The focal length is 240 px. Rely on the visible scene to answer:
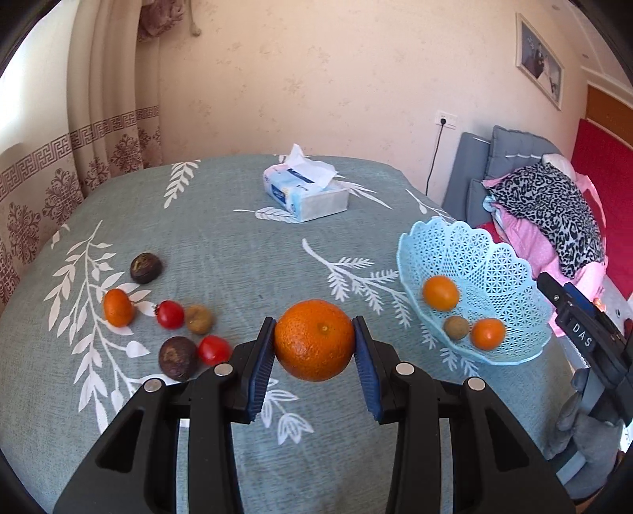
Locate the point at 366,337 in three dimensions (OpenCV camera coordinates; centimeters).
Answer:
(2.2, 3.1, 9.5)

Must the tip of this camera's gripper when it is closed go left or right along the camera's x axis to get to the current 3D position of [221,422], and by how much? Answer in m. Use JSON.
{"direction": "left", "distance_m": 0.024}

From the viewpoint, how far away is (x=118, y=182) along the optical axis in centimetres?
39.4

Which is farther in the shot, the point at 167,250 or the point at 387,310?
the point at 167,250

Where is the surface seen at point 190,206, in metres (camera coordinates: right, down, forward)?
(-0.207, -0.092, 0.364)

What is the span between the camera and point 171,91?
73.7cm

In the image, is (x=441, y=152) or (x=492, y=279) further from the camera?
(x=441, y=152)

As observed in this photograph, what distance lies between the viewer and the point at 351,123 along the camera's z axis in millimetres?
1059

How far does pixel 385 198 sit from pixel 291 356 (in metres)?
0.425

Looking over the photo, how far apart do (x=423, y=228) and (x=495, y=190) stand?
4.345 ft

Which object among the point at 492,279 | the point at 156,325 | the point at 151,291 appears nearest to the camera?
the point at 156,325

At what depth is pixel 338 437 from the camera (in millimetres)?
147

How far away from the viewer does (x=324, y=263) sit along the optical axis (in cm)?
29.5

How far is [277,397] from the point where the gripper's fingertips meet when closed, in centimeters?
8.7

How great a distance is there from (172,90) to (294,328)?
117.4cm

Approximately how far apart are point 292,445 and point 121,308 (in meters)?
0.195

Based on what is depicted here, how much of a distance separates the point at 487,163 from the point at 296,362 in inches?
68.20

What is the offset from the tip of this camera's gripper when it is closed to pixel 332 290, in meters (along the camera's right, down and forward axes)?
(0.020, -0.003, 0.133)

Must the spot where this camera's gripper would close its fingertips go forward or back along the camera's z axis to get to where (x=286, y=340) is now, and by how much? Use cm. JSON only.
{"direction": "back", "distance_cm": 3.3}

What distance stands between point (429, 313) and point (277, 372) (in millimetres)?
171

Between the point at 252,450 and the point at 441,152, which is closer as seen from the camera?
the point at 252,450

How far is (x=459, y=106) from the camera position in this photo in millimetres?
1072

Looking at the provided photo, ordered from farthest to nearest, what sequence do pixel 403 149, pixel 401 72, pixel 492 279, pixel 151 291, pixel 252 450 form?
pixel 403 149 > pixel 401 72 > pixel 492 279 > pixel 151 291 > pixel 252 450

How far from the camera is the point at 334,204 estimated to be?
1.217ft

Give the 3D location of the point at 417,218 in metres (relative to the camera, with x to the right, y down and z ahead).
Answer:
(0.187, -0.076, 0.405)

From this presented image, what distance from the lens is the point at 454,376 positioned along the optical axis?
18.6 centimetres

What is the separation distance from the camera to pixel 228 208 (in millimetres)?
369
